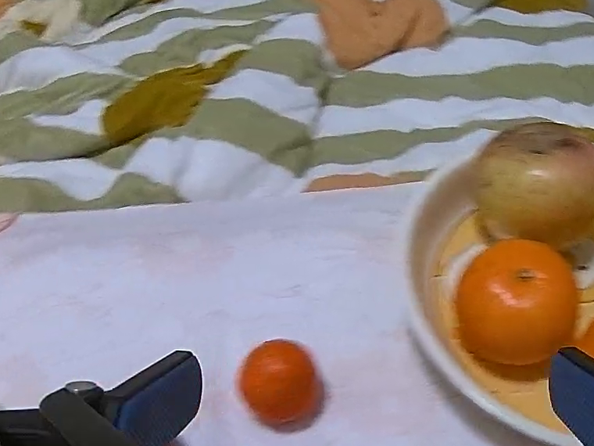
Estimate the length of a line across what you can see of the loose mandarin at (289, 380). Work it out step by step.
Actual span ≈ 3.5 cm
Edge pixels: (243, 403), (317, 368)
Apparent span = √((317 − 243)² + (403 − 368)²) = 82 px
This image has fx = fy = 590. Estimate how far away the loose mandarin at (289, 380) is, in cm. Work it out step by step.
Distance from the camera = focal length × actual span ÷ apparent span = 590 × 3.5 ÷ 82 = 25.2 cm
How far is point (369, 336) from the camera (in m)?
0.284
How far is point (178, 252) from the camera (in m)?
0.317
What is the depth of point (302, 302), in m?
0.297
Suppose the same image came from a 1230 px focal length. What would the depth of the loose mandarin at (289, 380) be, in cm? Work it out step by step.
Distance from the camera = focal length × actual span ÷ apparent span = 1230 × 3.5 ÷ 82 = 52.5 cm
